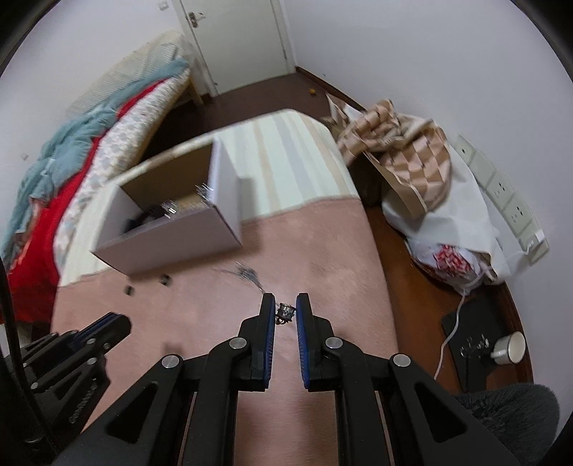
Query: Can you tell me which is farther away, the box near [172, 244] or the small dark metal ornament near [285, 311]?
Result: the box
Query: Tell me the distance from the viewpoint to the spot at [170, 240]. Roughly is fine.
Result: around 20 centimetres
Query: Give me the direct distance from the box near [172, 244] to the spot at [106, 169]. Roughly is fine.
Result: around 57 centimetres
